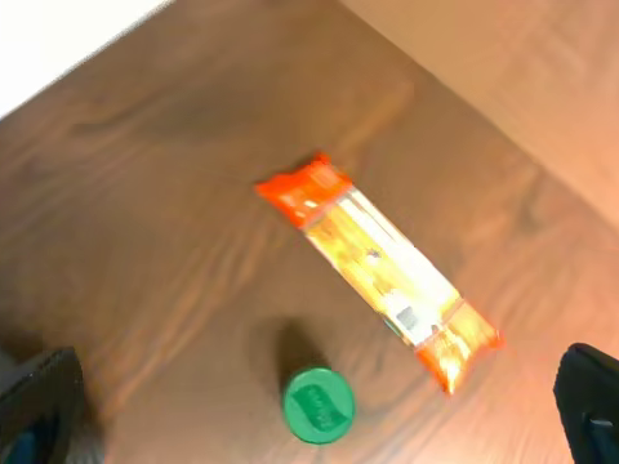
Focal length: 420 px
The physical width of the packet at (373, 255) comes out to 8.3 cm.
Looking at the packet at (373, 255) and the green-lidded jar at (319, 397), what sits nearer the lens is the green-lidded jar.
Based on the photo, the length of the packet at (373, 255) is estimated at 29.8 cm.
